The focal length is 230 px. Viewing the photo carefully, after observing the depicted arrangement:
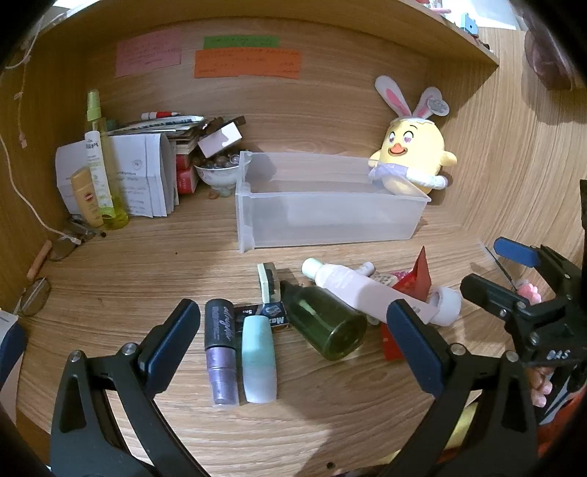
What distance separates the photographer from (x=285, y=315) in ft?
0.63

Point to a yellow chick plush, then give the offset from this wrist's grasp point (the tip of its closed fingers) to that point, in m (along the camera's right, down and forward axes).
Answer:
(415, 161), offset (0.231, -0.177, 0.235)

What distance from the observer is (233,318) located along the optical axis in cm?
17.1

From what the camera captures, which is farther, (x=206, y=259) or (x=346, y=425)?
(x=206, y=259)

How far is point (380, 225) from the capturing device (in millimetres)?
285

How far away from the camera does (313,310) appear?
0.16 meters

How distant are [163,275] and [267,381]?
165 mm

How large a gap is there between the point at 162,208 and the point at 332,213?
0.25 m

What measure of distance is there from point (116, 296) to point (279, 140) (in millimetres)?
406

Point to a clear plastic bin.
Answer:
[330,217]

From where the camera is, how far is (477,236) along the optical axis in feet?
1.12

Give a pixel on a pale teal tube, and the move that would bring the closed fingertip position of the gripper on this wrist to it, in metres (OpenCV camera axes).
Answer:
(259, 361), offset (-0.024, 0.055, 0.014)

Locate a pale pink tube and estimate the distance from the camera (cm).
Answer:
[367, 290], 16.6 cm

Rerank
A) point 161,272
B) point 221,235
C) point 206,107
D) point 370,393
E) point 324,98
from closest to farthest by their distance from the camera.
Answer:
point 370,393
point 161,272
point 221,235
point 206,107
point 324,98

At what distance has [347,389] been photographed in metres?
0.14

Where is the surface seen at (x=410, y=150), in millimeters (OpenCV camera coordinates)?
(226, -168, 369)

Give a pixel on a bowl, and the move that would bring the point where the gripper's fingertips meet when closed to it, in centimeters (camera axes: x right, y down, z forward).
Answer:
[217,173], offset (-12.6, -14.2, 21.9)

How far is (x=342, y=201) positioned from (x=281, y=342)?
6.42 inches

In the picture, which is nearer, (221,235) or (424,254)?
(424,254)

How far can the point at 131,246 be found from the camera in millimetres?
252

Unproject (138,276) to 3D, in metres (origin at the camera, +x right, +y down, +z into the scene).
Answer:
(-0.179, 0.045, 0.214)

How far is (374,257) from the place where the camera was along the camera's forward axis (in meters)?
0.28

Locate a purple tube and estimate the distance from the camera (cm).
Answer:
(220, 352), 14.1 cm
